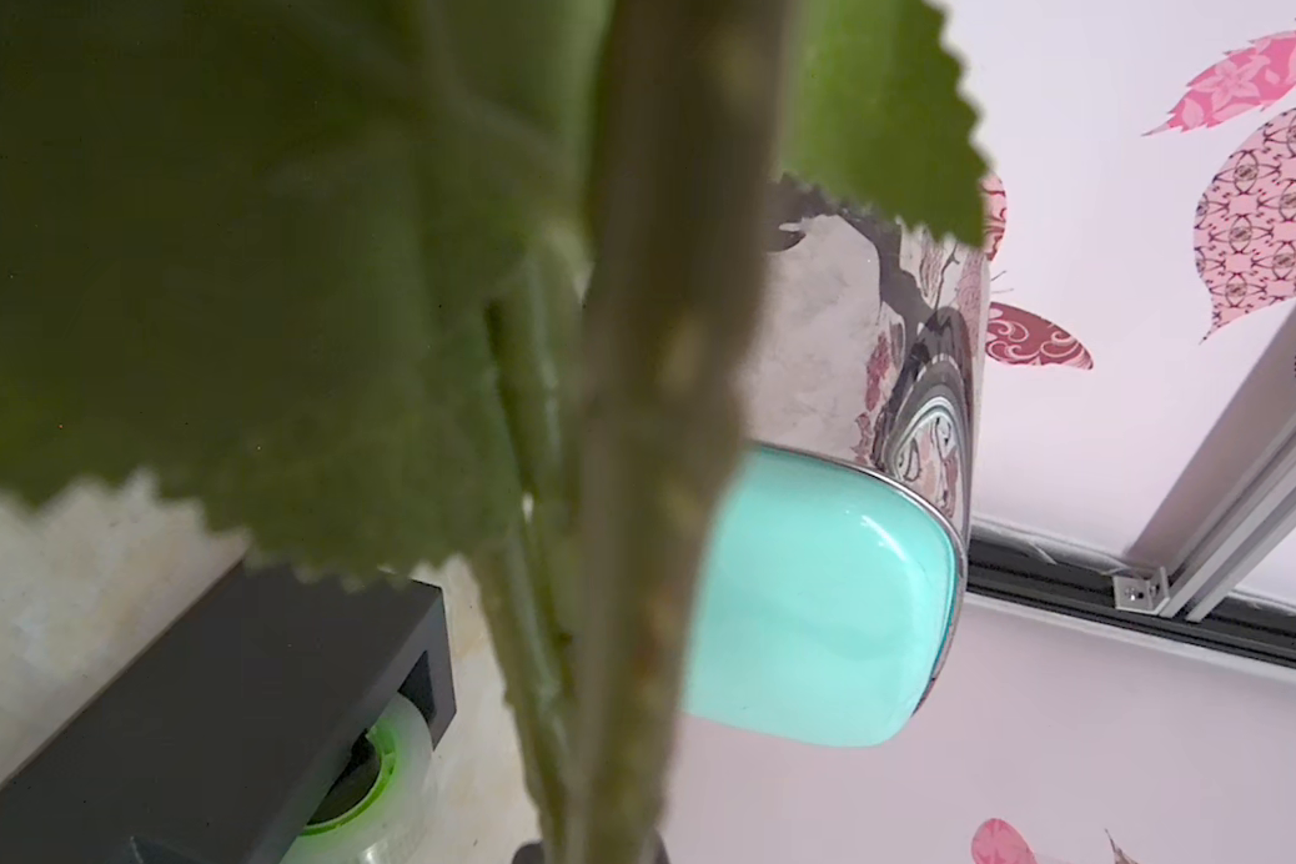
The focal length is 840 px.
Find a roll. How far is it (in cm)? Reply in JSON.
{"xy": [368, 820], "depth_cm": 18.0}
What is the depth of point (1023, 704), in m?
0.697
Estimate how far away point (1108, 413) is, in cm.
60.1
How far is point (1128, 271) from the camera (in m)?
0.508
